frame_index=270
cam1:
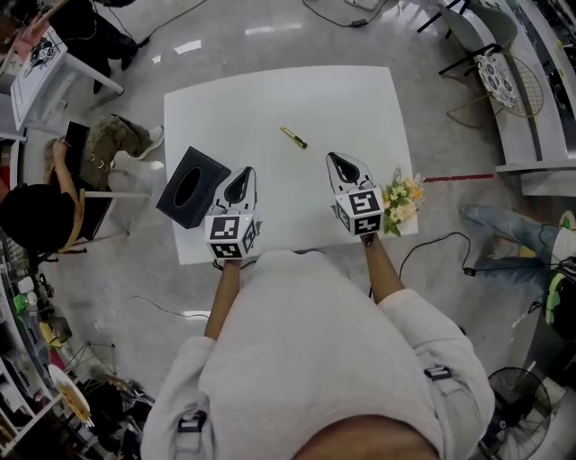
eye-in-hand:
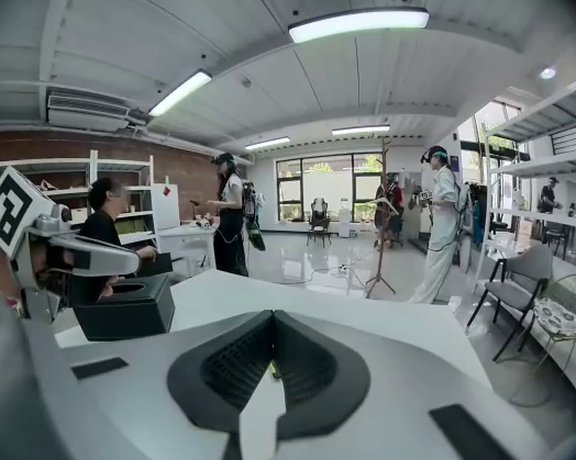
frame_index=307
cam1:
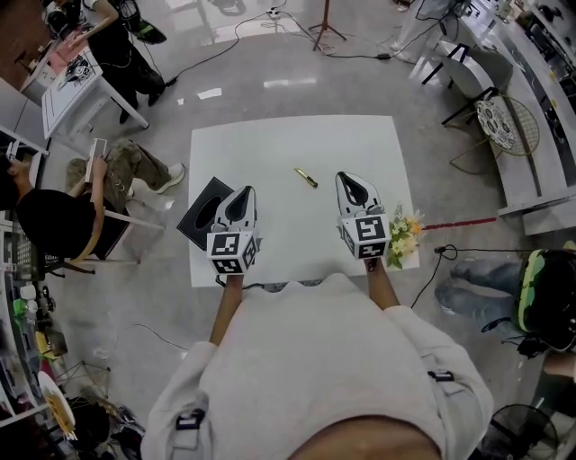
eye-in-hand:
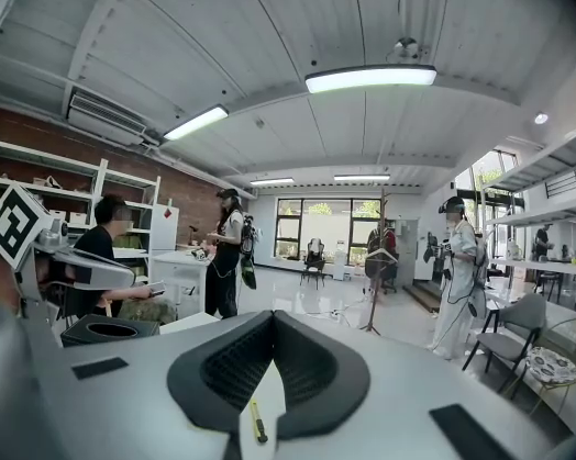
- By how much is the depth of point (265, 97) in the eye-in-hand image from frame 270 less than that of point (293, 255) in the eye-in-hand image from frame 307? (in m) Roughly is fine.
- 2.6 m.
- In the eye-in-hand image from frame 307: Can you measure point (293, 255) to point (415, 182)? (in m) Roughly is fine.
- 4.1 m.
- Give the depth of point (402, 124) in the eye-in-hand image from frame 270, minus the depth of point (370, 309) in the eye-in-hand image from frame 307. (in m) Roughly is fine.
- 0.6 m.
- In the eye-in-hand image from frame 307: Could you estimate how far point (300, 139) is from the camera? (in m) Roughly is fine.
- 2.8 m.
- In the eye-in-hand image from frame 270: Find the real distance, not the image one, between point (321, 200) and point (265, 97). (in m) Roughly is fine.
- 3.1 m.
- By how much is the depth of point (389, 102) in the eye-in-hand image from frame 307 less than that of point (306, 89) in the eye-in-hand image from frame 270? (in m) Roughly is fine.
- 0.6 m.
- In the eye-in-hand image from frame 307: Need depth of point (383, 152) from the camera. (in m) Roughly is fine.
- 2.9 m.
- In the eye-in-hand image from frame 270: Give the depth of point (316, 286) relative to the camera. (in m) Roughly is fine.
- 2.1 m.
